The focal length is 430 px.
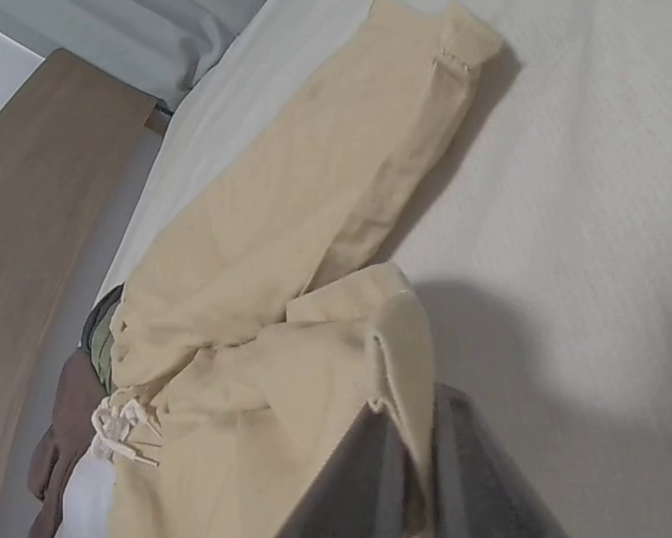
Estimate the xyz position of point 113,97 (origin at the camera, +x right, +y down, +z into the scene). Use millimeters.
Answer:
(-742, -513, 1269)

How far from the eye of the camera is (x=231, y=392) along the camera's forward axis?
238mm

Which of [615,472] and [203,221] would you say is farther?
[203,221]

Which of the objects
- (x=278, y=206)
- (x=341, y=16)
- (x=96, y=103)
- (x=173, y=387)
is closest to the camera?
(x=278, y=206)

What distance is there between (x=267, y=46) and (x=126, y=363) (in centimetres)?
54.2

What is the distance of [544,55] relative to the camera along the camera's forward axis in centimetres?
14.2

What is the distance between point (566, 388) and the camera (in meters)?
0.105

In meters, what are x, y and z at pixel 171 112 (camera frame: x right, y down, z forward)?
(-0.575, -0.502, 1.375)

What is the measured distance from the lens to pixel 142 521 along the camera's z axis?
0.932ft

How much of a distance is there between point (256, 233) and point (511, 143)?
162 mm

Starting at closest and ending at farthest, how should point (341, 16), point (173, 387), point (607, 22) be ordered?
point (607, 22) → point (173, 387) → point (341, 16)

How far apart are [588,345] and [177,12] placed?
137.4cm

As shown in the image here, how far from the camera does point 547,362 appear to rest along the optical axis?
0.112m

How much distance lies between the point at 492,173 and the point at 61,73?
1.502 meters

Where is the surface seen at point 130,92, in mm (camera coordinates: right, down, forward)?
(-707, -547, 1310)

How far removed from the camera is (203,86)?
1.115 m

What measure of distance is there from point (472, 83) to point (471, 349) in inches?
3.84

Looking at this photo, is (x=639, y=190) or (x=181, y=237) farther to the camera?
(x=181, y=237)

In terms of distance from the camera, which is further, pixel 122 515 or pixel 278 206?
pixel 122 515

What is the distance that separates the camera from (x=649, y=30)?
103 millimetres

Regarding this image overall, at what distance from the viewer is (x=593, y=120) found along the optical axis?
0.116 meters

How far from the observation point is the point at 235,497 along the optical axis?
21.1 centimetres

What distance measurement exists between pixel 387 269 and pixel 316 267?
0.045m
